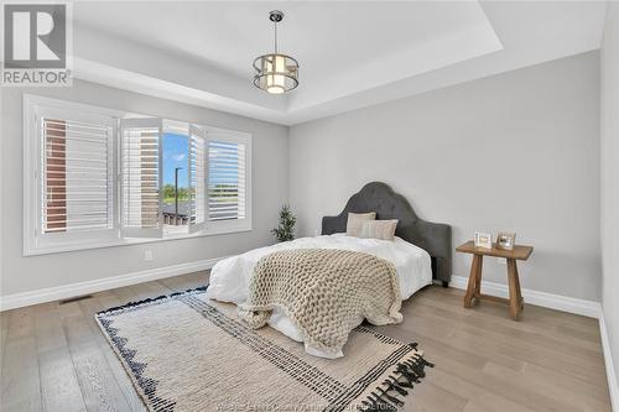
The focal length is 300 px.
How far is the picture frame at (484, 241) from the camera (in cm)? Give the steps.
Edges: (474, 240), (492, 240)
True span ≈ 18.4 cm
Span in the image = 492 - 474 = 18 px
Distance from the camera = focal length · true span / span in the image = 300 · 18.4 / 18 = 306.7 cm
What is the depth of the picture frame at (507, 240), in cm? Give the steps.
Edges: (496, 240), (515, 240)
True span ≈ 18.3 cm
Span in the image = 515 - 496 = 19 px
Distance from the camera = focal length · true span / span in the image = 300 · 18.3 / 19 = 288.9 cm
